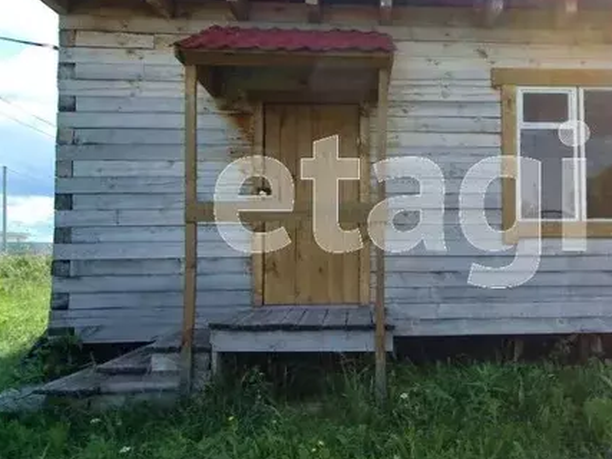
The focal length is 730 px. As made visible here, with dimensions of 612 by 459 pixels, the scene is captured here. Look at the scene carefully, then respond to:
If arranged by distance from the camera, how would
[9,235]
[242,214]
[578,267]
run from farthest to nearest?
[9,235], [578,267], [242,214]

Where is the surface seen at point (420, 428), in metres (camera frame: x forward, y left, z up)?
(4.90, -0.78, -1.32)

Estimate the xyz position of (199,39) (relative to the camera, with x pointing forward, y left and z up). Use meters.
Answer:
(5.59, 0.78, 1.45)

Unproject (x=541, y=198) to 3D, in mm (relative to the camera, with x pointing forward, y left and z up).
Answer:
(6578, -2201, 290)

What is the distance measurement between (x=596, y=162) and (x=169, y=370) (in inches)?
165

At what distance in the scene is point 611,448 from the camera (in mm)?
4356

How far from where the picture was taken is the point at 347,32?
595 centimetres

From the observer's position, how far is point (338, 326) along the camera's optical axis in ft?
18.7

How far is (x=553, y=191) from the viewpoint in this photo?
6591 mm

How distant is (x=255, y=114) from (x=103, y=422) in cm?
295

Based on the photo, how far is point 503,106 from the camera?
6474mm

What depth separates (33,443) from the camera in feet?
16.3

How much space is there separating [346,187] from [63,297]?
2682 millimetres

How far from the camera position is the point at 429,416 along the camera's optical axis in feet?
16.6

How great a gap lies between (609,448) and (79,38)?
5.39 meters

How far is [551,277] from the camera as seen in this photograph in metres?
6.48

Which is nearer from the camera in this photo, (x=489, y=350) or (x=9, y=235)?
(x=489, y=350)

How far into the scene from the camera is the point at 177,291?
21.8 feet

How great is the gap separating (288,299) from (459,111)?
2.39 m

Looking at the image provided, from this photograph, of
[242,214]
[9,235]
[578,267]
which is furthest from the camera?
[9,235]

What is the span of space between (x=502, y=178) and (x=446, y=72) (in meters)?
1.10

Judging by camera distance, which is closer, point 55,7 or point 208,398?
point 208,398

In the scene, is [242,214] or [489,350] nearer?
[242,214]
